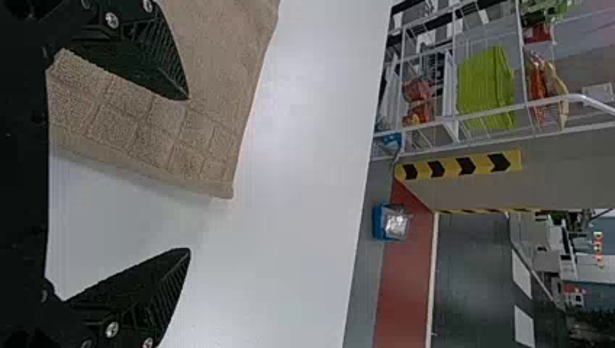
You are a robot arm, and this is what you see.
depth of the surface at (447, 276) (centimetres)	296.3
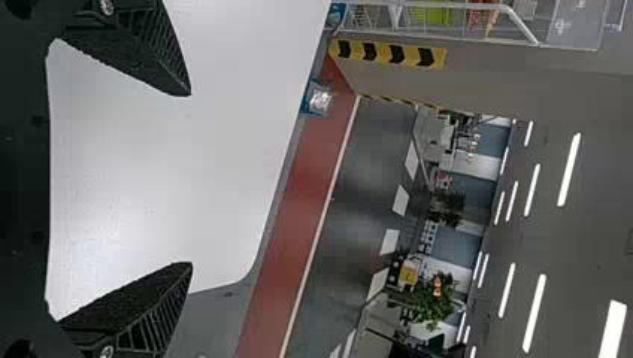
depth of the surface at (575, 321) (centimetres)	379.6
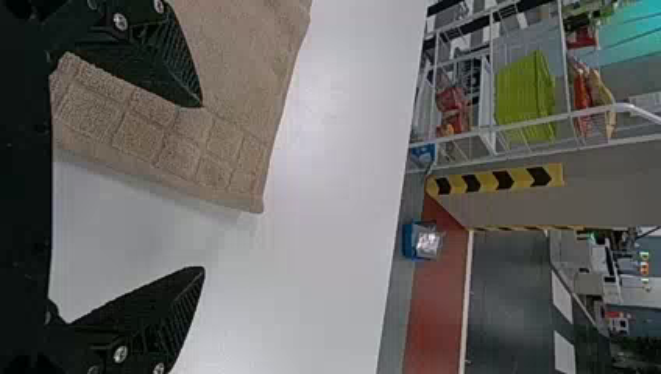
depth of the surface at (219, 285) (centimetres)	25.1
